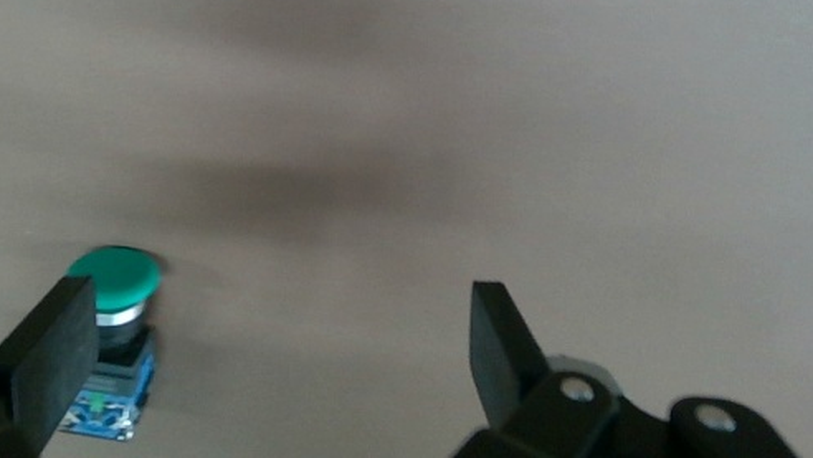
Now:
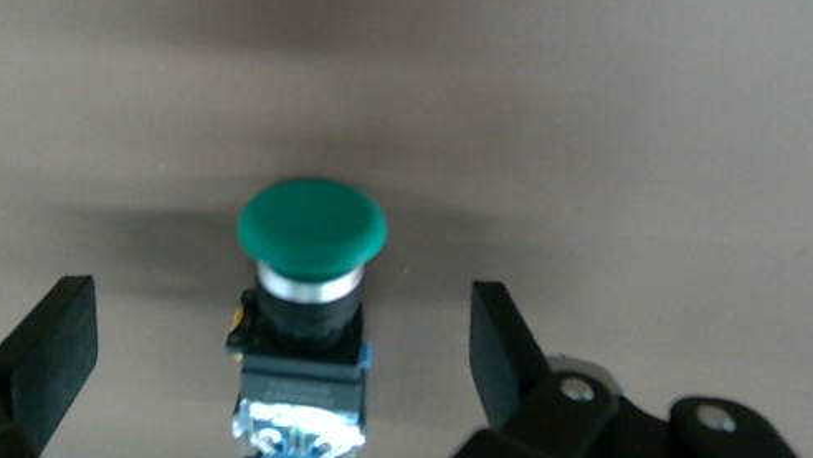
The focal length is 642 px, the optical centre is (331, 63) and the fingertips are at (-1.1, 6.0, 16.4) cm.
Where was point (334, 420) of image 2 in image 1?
[117, 402]
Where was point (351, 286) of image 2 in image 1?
[134, 315]
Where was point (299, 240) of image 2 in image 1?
[106, 286]
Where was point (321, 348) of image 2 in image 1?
[113, 355]
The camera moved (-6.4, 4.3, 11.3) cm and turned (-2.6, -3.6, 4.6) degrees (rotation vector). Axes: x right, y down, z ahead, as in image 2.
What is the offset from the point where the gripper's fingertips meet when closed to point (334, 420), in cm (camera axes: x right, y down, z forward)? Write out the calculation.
Match in image 1: (117, 402)
Lens distortion: small
Without the rotation = (117, 402) rotated by (2.6, 3.6, -4.6) degrees = (191, 374)
Disparity in x = 191 - 334 = -143 px
Pixels from centre = 191 - 331 = -140 px
Depth = (focal length * move right - pixels from centre * move ahead) / disparity = (642 * (-6.4) - (-140) * 11.3) / (-143) = (-4108.8 - (-1582)) / (-143) = -2526.8 / (-143) = 17.7 cm
Right of the camera = (x - centre x) * depth / focal length = (334 - 331) * 17.7 / 642 = 0.1 cm
Down from the camera = (y - centre y) * depth / focal length = (420 - 63) * 17.7 / 642 = 9.8 cm
Offset = (right, down, depth) - fingertips = (0.1, 9.8, 17.7) - (-1.1, 6.0, 16.4) = (1.2, 3.8, 1.3) cm
Between the fingers? no
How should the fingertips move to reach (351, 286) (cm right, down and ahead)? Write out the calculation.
Match in image 1: (134, 315)
Lens distortion: small
Without the rotation = (134, 315) rotated by (2.6, 3.6, -4.6) degrees = (199, 291)
Disparity in x = 199 - 351 = -152 px
Pixels from centre = 199 - 331 = -132 px
Depth = (focal length * move right - pixels from centre * move ahead) / disparity = (642 * (-6.4) - (-132) * 11.3) / (-152) = (-4108.8 - (-1491.6)) / (-152) = -2617.2 / (-152) = 17.2 cm
Right of the camera = (x - centre x) * depth / focal length = (351 - 331) * 17.2 / 642 = 0.5 cm
Down from the camera = (y - centre y) * depth / focal length = (286 - 63) * 17.2 / 642 = 6.0 cm
Offset = (right, down, depth) - fingertips = (0.5, 6.0, 17.2) - (-1.1, 6.0, 16.4) = (1.6, 0.0, 0.8) cm
Between the fingers? maybe
